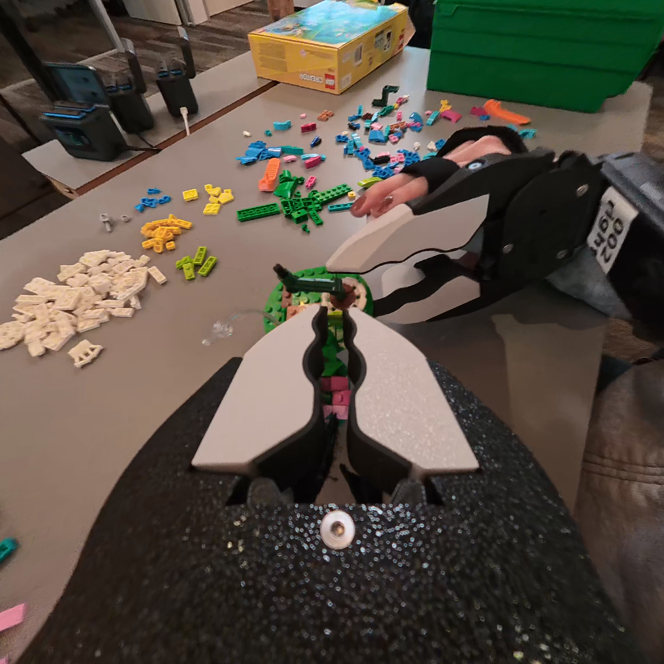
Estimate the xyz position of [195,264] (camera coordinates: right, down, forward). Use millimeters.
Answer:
(-140, -70, 296)

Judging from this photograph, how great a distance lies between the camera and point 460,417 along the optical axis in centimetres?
7.5

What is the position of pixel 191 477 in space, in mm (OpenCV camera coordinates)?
(-30, 31, 61)

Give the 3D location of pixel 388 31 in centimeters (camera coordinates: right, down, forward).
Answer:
(10.8, -57.0, 53.5)

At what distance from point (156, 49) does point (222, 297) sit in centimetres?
413.4

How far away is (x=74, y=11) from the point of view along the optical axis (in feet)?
11.11

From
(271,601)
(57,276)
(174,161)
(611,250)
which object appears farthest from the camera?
(174,161)

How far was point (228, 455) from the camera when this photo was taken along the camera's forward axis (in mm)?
65

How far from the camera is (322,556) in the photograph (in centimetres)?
4.6

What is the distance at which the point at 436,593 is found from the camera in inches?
1.67

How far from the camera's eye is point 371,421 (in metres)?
0.07

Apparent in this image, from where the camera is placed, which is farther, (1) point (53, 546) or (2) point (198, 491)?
(1) point (53, 546)

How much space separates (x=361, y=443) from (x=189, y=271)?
0.28 meters

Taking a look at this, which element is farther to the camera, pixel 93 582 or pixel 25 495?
pixel 25 495

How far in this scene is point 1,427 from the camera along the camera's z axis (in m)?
0.21

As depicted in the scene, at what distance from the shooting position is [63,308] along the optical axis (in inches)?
10.27

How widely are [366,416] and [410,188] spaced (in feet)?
0.47

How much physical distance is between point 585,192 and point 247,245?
10.90 inches

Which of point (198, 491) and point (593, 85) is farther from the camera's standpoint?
point (593, 85)

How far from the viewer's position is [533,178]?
0.475ft

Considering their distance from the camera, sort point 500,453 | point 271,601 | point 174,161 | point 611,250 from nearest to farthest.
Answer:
point 271,601 → point 500,453 → point 611,250 → point 174,161

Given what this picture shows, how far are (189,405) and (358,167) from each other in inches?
15.61

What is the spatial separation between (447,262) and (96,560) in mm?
202
